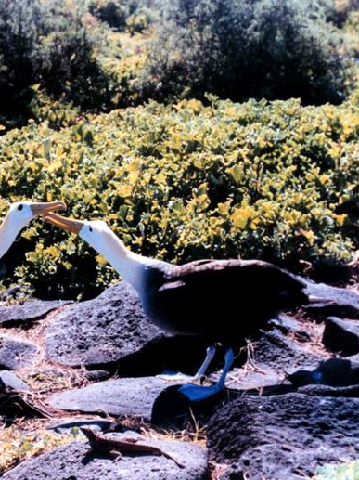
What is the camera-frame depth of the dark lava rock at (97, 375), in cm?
538.7
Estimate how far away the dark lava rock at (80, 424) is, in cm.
448.8
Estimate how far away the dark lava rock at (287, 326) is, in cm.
571.9
